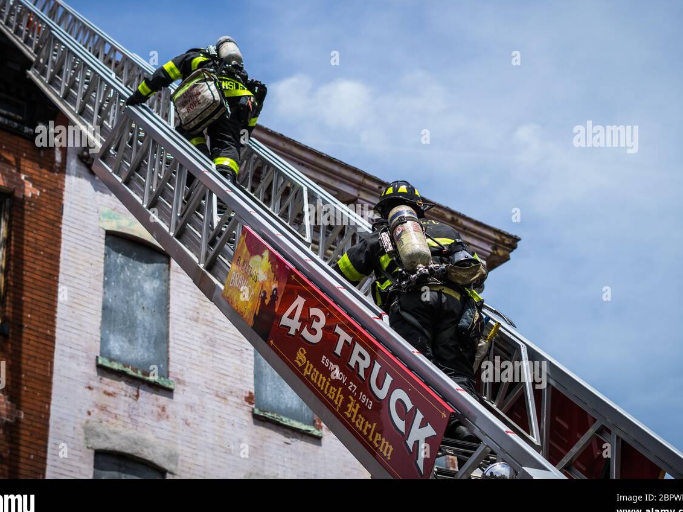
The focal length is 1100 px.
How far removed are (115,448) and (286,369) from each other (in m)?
5.80

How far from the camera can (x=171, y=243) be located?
9297 millimetres

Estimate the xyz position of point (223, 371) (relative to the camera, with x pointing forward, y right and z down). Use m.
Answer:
(14.35, -1.54, 1.51)

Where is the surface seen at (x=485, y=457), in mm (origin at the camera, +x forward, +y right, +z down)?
(6690, 877, 1223)

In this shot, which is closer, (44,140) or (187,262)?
(187,262)

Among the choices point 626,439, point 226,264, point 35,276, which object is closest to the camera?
point 626,439

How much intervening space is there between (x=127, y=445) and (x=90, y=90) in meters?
4.20

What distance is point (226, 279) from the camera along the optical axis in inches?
342

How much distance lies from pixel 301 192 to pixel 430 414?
4.96m

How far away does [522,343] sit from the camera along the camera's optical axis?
8343 millimetres

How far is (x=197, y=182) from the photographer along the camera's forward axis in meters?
9.16

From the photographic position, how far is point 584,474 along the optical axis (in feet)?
25.4

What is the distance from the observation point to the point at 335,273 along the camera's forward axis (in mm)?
7650

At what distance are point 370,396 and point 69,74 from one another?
677 centimetres

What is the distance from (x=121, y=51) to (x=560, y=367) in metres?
7.19

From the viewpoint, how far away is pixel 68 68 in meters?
12.1

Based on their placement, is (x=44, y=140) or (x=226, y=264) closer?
(x=226, y=264)

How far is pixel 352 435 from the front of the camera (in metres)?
6.85

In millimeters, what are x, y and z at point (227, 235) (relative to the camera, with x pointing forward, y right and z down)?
(8658, -896, -164)

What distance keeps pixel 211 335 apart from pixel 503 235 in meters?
6.45

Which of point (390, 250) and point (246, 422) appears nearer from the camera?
point (390, 250)

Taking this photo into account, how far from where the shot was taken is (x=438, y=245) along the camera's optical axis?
319 inches

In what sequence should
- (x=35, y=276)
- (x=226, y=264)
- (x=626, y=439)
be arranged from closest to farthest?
(x=626, y=439), (x=226, y=264), (x=35, y=276)
